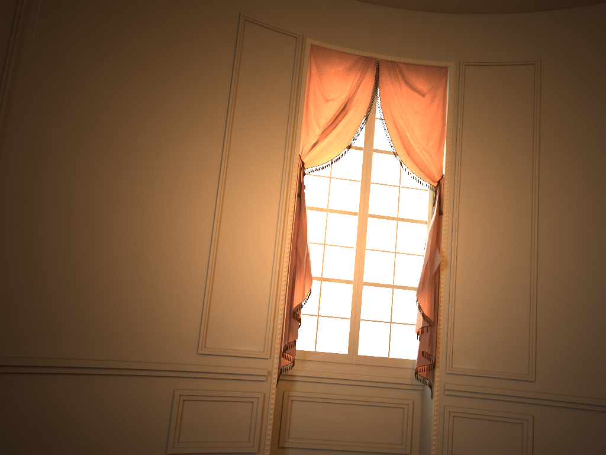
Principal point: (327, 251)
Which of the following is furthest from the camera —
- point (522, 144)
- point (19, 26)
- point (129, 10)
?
point (522, 144)

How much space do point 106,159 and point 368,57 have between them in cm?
250

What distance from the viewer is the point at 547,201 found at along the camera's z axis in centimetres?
446

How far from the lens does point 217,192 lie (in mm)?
4139

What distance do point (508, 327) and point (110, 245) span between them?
124 inches

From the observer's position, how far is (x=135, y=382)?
3.66 metres

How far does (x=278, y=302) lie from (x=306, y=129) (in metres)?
1.51

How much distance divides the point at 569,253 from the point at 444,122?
157 cm

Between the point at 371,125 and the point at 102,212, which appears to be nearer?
the point at 102,212

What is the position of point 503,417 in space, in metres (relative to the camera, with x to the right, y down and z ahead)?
(1.41, 1.33, 4.21)

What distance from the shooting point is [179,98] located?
4.04 meters

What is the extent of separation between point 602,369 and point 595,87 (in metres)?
2.37

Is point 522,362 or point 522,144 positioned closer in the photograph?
point 522,362

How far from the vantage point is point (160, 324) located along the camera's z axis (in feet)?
12.5

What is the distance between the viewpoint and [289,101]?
452cm

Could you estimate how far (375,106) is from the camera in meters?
4.93

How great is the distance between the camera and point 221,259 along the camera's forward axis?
161 inches

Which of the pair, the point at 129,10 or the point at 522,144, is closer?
the point at 129,10

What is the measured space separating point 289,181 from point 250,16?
143cm

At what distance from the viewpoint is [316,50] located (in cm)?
469

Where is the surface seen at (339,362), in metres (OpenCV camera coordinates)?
(0.10, 0.95, 4.51)

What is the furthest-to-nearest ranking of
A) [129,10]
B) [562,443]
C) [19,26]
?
1. [562,443]
2. [129,10]
3. [19,26]

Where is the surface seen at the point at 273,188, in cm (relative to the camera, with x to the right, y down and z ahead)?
(-45, -53, 436)
